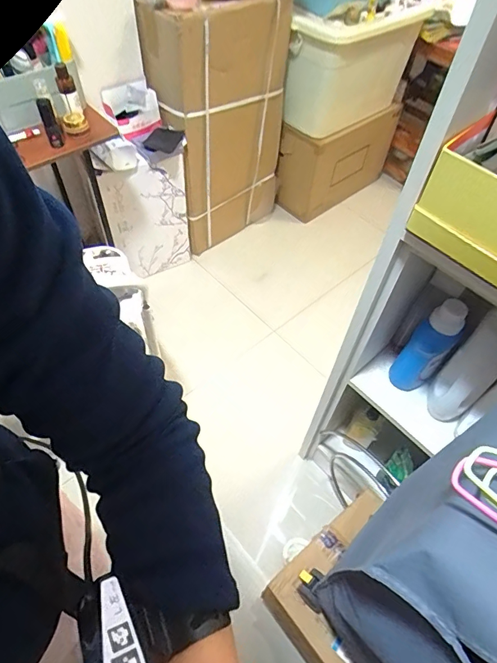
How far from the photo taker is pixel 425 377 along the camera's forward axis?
2.718 ft

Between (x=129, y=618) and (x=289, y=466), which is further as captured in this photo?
(x=289, y=466)

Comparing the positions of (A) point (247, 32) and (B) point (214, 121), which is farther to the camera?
(B) point (214, 121)

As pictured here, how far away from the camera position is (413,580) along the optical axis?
13.55 inches

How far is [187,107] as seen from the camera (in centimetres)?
120.9

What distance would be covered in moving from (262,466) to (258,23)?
1521mm

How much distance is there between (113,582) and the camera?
0.881ft

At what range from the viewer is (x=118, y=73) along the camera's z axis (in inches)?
45.86

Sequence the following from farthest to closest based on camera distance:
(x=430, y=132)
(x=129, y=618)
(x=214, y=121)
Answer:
1. (x=214, y=121)
2. (x=430, y=132)
3. (x=129, y=618)

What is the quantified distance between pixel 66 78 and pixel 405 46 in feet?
3.807

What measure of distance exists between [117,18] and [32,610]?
1.308m

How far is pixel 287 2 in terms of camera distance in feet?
4.045

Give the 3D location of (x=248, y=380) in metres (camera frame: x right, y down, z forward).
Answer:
(-0.001, 0.198, 1.694)

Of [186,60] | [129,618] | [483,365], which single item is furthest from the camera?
[186,60]

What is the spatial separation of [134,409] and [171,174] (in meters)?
1.153

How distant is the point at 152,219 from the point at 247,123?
0.487m

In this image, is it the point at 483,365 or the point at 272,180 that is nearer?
the point at 483,365

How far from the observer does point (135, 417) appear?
0.966 feet

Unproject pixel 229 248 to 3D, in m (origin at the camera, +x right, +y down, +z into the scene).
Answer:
(-0.086, -0.366, 1.853)

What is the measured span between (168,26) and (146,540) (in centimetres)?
121.3

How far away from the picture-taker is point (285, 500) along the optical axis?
1678 mm

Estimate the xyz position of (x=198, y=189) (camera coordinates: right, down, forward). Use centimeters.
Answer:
(-16.8, -48.0, 141.2)

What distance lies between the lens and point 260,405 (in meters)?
1.691
